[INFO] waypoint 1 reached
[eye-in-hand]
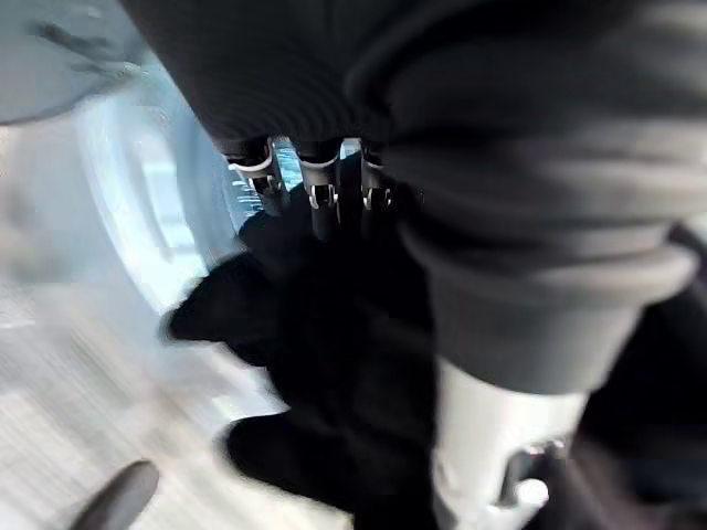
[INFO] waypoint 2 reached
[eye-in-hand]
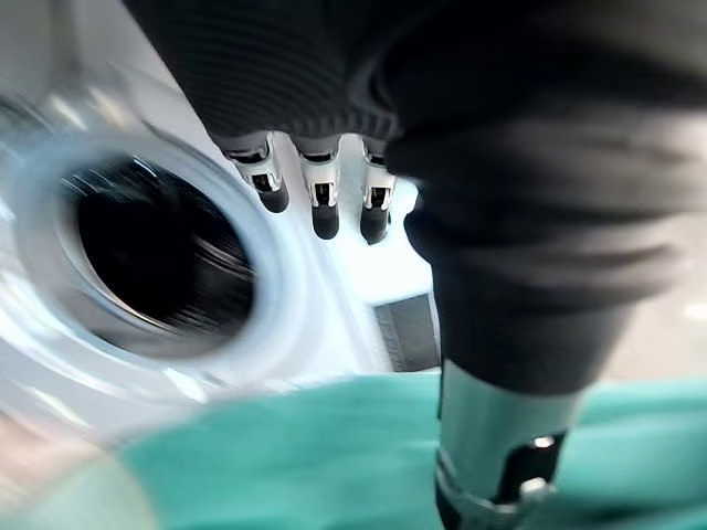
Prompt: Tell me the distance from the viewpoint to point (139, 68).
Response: Somewhere near 300 mm.

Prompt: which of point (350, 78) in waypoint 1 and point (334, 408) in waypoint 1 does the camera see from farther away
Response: Point (334, 408) in waypoint 1.

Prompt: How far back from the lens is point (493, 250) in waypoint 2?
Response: 63 mm or so.

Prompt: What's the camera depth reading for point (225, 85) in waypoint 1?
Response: I'd estimate 71 mm.

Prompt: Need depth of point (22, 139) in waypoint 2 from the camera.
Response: I'd estimate 336 mm.

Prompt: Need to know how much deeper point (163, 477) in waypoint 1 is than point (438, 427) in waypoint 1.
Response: Looks like 414 mm.

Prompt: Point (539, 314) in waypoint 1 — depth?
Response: Maybe 64 mm.

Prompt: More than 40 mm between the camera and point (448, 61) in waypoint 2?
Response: Yes.

